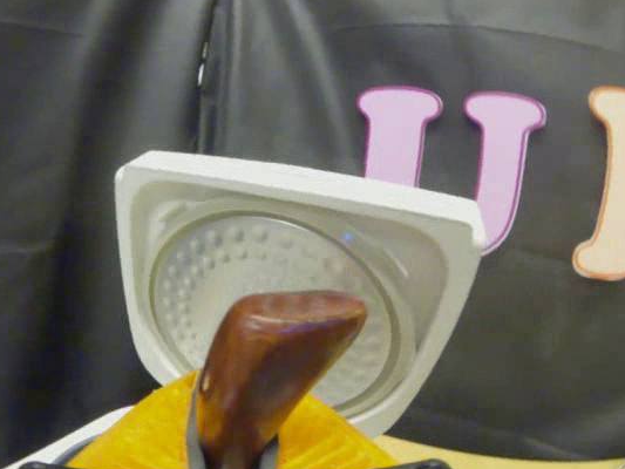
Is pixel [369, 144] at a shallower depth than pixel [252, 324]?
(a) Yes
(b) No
b
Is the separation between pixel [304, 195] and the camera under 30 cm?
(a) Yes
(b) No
a
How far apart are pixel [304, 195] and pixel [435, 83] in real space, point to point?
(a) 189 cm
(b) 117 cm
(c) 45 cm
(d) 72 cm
c
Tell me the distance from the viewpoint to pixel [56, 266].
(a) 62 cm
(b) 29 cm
a
